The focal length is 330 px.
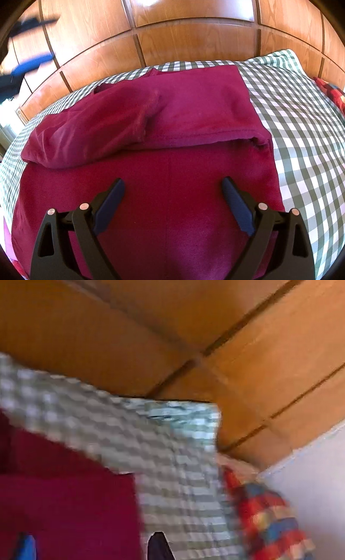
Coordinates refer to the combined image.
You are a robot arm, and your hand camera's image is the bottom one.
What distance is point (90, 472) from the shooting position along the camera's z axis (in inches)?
13.03

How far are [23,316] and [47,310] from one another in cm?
3.0

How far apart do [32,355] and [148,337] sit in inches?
6.67

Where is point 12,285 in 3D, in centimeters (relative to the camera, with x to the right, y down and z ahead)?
(-17.2, -16.1, 32.5)

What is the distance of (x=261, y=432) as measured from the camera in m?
0.89

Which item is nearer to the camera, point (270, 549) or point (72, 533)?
point (72, 533)

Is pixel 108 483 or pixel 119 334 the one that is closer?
pixel 108 483

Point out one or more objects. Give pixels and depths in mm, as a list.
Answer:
- multicoloured checked cloth [281, 553]: 615 mm

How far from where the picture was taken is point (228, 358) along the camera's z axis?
0.59 m

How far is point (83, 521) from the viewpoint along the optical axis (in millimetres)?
272

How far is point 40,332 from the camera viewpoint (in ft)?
1.28

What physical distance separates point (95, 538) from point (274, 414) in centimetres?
65.7

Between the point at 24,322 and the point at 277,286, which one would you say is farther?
the point at 277,286

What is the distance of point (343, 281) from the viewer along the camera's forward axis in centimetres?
51.7

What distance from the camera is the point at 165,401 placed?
0.61 meters

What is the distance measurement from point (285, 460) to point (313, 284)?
0.71 m

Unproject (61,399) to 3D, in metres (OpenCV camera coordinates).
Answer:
(-0.136, -0.027, 0.394)

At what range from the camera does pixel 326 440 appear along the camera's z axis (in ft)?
3.35
